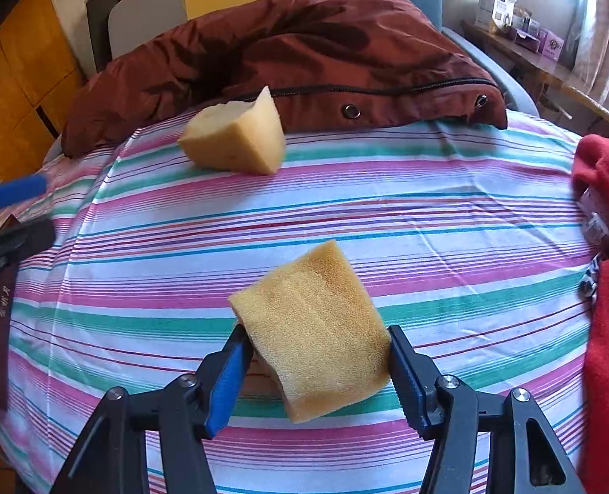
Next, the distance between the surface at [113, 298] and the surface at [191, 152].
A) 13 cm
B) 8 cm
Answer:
A
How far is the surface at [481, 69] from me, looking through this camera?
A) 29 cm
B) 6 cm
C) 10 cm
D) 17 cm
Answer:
D
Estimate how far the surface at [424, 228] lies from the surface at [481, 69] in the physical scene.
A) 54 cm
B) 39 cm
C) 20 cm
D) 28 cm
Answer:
C
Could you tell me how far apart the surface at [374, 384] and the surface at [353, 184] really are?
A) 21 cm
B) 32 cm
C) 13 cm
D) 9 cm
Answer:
C
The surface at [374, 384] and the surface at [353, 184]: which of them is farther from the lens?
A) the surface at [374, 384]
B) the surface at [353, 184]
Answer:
B
